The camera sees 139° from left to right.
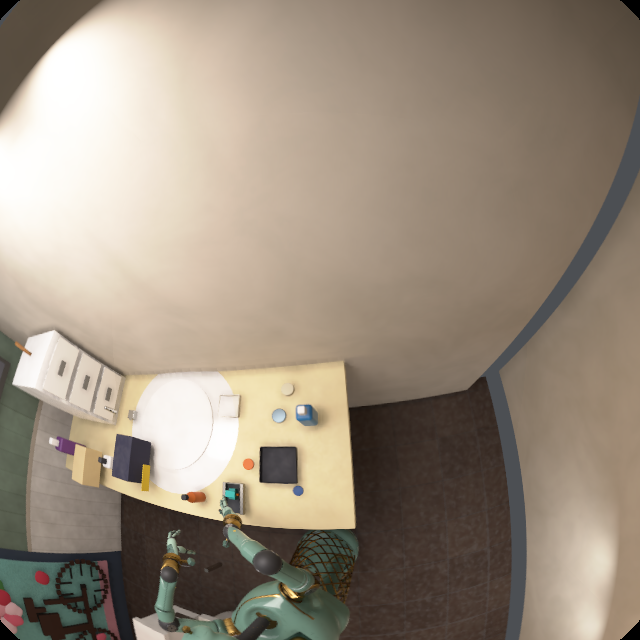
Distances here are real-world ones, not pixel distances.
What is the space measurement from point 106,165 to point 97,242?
0.26 m

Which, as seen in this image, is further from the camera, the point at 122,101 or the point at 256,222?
the point at 256,222

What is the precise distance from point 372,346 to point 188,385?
3.069 ft

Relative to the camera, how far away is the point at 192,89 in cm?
29.2

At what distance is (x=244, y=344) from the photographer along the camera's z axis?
1.04m

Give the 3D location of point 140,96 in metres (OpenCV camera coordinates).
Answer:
(-0.323, -0.402, 0.273)

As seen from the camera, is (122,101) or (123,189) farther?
(123,189)

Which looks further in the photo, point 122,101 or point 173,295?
point 173,295

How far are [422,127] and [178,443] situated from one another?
1461 millimetres

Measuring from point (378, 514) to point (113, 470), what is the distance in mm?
1652

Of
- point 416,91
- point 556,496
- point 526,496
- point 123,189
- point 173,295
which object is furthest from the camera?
point 526,496

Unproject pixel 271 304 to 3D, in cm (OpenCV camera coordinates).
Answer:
(-15.3, -4.9, 82.3)

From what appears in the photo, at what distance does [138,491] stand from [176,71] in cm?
165.7

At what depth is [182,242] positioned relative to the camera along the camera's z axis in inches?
23.08

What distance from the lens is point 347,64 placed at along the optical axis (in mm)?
283

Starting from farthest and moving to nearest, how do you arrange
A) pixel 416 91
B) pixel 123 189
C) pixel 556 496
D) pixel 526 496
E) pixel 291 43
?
1. pixel 526 496
2. pixel 556 496
3. pixel 123 189
4. pixel 416 91
5. pixel 291 43

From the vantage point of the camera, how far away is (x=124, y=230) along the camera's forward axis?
0.52 metres

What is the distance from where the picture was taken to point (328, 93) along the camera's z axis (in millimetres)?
329

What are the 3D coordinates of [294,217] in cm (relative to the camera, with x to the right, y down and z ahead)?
(-5.7, -22.8, 55.6)

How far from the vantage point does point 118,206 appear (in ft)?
1.52

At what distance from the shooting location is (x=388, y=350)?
1.13 metres

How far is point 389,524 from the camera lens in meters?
1.41

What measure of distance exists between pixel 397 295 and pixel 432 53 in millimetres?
669
